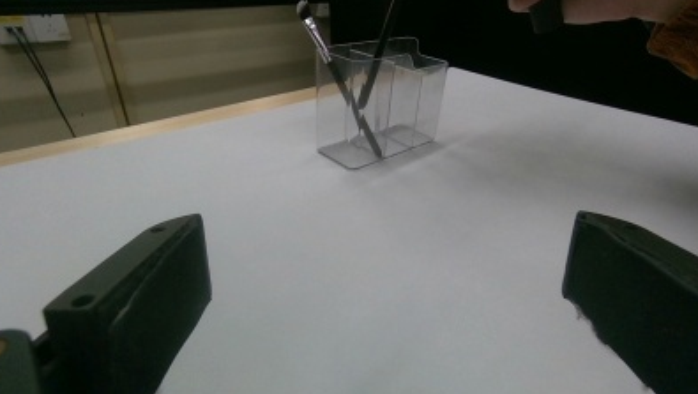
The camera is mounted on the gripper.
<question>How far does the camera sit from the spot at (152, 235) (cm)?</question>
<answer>7.6 cm</answer>
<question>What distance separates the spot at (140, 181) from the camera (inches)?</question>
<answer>13.0 in</answer>
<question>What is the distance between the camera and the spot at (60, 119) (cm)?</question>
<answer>122.3 cm</answer>
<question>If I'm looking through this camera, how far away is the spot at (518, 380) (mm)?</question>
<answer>186 mm</answer>
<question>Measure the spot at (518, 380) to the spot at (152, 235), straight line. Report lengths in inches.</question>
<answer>7.3 in</answer>
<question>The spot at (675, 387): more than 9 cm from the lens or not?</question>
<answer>no</answer>
